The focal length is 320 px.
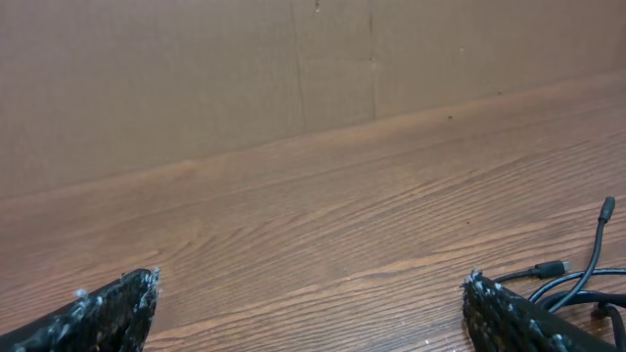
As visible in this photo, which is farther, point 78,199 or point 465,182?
point 78,199

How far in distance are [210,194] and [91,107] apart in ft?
0.856

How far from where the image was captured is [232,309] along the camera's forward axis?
0.297m

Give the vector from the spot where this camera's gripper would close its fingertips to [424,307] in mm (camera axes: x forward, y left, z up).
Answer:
(179, -97, -80)

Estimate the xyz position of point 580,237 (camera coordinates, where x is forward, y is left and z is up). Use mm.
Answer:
(320, -271, -62)

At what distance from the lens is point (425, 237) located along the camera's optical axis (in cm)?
34.8

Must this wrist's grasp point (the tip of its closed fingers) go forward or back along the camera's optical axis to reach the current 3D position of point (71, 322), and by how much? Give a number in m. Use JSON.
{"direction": "back", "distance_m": 0.032}

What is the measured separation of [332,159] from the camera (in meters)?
0.529

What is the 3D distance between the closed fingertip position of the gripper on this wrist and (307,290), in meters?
0.223

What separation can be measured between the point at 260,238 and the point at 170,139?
1.038ft

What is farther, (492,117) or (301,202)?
(492,117)

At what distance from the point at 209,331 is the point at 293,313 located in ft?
0.247

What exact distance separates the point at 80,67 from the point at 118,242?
29.6 cm

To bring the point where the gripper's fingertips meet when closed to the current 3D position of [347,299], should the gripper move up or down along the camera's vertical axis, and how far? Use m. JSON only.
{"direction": "down", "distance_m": 0.079}

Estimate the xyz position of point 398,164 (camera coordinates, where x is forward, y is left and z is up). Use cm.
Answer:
(49.0, -13.0, 1.8)

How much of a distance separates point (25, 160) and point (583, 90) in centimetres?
107.9

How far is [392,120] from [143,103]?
0.464 meters

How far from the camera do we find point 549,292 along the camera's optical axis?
0.891 ft

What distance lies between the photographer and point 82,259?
384 millimetres

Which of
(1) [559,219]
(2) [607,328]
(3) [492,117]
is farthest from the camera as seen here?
(3) [492,117]

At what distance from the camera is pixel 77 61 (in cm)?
49.2

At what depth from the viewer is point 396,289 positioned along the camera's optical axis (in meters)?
0.293

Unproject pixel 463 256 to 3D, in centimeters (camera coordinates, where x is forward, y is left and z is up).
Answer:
(31.7, -14.9, -8.0)

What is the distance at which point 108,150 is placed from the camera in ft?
1.840

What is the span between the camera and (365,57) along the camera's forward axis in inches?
23.78

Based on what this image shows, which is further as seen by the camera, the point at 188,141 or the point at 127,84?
the point at 188,141

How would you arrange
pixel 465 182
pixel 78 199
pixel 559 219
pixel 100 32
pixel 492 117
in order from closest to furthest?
pixel 559 219, pixel 465 182, pixel 100 32, pixel 78 199, pixel 492 117
